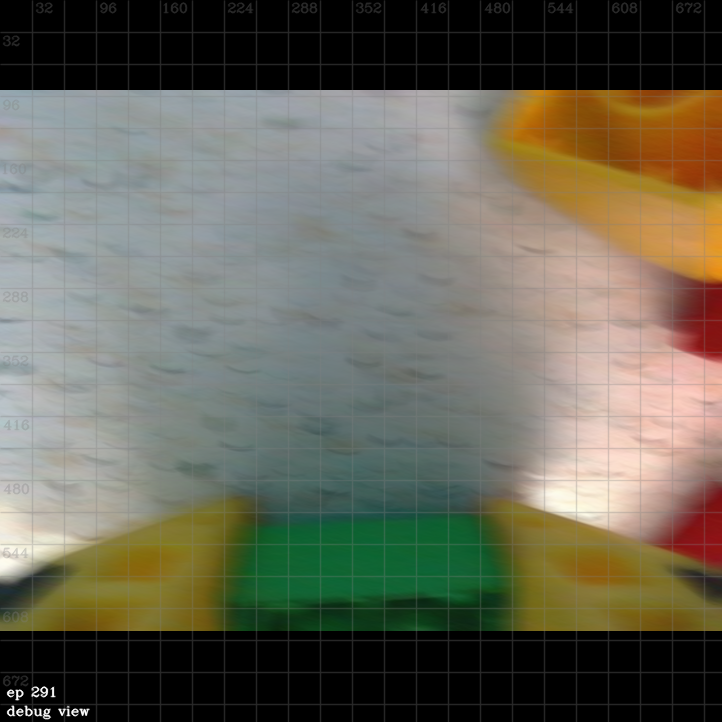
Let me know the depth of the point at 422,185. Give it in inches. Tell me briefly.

The point at 422,185 sits about 3.0 in away.

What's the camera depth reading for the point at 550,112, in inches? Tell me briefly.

Roughly 2.6 in.

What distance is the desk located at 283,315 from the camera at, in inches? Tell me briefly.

Approximately 3.2 in.

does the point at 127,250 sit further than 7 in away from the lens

No.

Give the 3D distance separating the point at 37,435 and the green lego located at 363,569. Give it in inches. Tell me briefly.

It comes to 2.7 in.

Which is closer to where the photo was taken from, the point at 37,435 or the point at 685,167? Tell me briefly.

Closer: the point at 685,167

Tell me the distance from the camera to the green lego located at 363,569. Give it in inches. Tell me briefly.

Approximately 3.0 in.

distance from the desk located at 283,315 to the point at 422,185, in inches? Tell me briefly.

1.3 in

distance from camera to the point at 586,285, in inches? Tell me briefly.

Looks like 3.2 in.

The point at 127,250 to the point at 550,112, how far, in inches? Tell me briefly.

Close to 2.9 in.

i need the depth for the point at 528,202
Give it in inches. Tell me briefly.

It's 3.0 in away.

